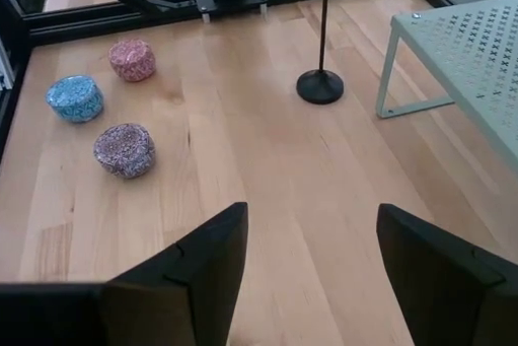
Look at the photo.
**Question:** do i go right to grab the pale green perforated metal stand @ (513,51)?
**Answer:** yes

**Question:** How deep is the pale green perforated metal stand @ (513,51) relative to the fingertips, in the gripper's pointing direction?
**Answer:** Estimated 23 centimetres.

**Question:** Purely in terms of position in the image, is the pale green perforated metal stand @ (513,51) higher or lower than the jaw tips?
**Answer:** The pale green perforated metal stand @ (513,51) is higher in the image.

